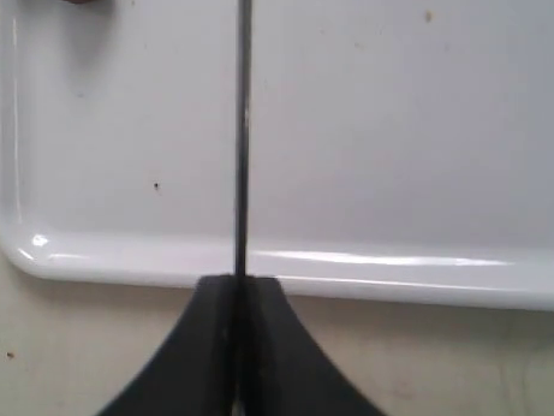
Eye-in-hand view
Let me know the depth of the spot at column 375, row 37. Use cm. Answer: Around 22.5 centimeters.
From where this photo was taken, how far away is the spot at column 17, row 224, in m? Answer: Depth: 0.258 meters.
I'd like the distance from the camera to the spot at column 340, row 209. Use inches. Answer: 9.2 inches or so.
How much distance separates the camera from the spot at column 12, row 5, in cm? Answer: 25.0 centimeters from the camera.
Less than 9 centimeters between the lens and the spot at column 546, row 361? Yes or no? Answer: No.
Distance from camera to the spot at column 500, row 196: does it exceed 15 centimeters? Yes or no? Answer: Yes.
